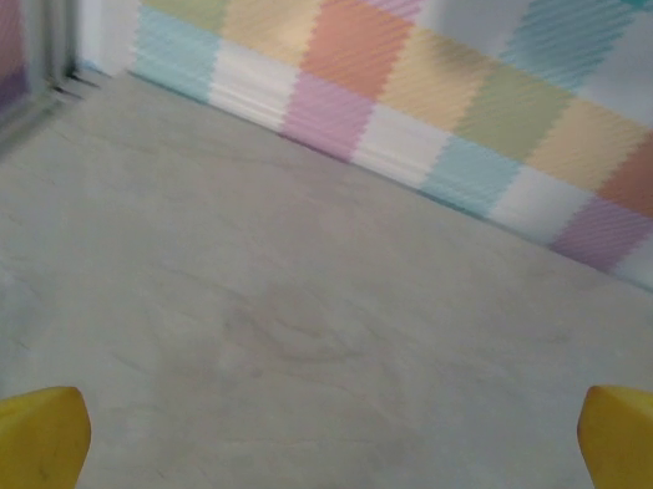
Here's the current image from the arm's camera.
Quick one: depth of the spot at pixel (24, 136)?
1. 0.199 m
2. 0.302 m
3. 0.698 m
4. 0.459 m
4.
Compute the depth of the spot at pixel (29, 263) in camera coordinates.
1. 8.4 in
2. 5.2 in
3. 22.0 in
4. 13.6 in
4.
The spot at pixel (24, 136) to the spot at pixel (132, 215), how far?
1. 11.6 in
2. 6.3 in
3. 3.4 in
2.
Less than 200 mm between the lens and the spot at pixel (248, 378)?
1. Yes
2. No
2.
